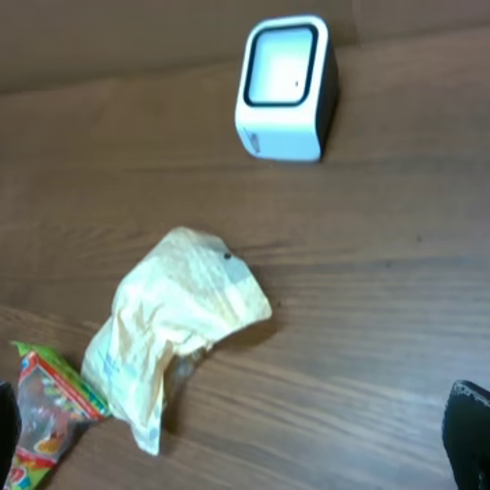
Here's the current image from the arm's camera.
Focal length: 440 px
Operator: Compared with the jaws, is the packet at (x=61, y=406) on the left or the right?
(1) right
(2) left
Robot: 2
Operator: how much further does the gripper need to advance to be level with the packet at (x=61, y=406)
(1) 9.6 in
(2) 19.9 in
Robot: 1
